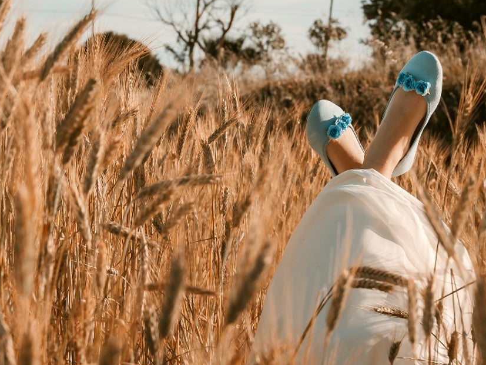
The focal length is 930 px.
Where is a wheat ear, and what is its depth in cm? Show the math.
Position in the image: (173, 297)
Endpoints: (164, 338), (181, 254)
Apparent size = sqrt((181 - 164)^2 + (338 - 254)^2) = 86 px
True size ≈ 6.9 cm
Distance from the camera = focal length * true size / apparent size = 930 * 6.9 / 86 = 74.6 cm
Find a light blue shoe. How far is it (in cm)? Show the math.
Position in the image: (423, 85)
Endpoints: (404, 173), (426, 52)
Apparent size = sqrt((426 - 404)^2 + (173 - 52)^2) = 123 px
True size ≈ 23.7 cm
Distance from the camera = focal length * true size / apparent size = 930 * 23.7 / 123 = 179.2 cm
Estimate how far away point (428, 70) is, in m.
1.780
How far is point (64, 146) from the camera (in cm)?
84.9
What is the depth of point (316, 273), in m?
1.084
